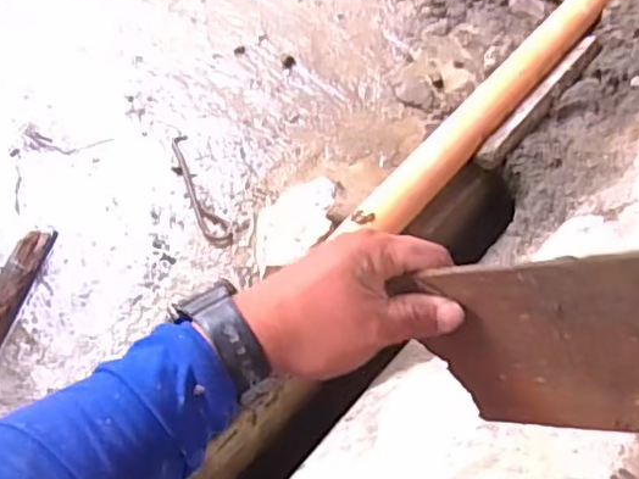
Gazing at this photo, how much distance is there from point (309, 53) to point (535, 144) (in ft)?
1.79

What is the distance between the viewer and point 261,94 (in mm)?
1488

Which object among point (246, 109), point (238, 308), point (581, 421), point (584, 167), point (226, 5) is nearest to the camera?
point (238, 308)

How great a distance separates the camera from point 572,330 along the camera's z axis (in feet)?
1.25

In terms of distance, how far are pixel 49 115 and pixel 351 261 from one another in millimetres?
1235

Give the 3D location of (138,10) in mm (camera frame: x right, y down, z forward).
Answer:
(-439, -554, 1663)

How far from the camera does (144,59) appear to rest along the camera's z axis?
153.0 centimetres

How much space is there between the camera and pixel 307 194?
1253 mm

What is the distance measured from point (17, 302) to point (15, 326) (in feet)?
0.14

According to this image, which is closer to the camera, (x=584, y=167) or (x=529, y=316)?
(x=529, y=316)

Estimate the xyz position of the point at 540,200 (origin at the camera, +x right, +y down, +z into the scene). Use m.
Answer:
(0.407, -0.072, 1.304)

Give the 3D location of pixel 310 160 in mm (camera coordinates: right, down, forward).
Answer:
(-20, -157, 1376)

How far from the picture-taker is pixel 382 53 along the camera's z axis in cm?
158.1

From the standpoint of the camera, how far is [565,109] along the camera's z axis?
1.44 m

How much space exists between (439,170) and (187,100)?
55.2 cm

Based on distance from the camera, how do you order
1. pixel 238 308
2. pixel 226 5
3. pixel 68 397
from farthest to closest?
pixel 226 5 > pixel 238 308 > pixel 68 397

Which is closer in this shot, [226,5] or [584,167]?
[584,167]

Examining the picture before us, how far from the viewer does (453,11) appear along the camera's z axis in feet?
5.45

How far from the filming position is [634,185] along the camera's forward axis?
1.21 metres

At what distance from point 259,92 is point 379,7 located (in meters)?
0.41

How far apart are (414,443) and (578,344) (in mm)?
593

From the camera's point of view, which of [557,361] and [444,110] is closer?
[557,361]

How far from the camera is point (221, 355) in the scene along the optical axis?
373mm
